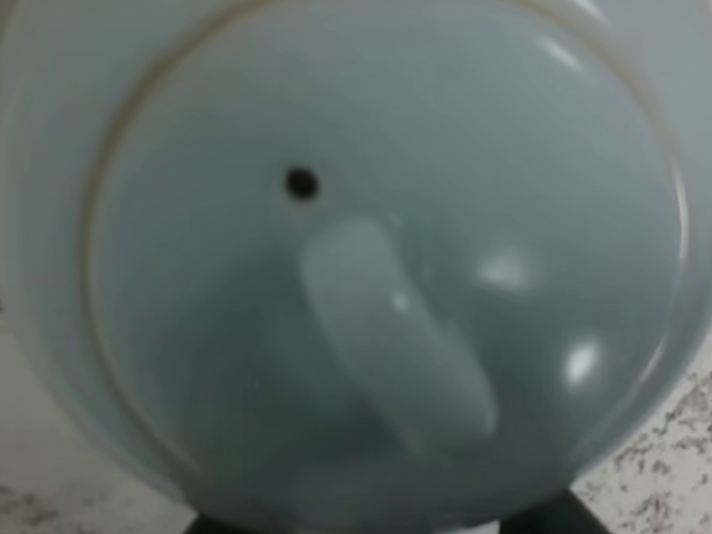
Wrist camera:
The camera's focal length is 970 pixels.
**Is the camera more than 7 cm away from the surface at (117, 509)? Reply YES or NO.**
YES

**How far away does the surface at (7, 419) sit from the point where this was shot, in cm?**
Approx. 16 cm

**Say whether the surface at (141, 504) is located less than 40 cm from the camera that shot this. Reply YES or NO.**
YES

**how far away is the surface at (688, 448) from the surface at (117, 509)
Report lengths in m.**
Approx. 0.10 m

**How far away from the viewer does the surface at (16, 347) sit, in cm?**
Approx. 16 cm

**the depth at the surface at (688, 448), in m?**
Approx. 0.18 m

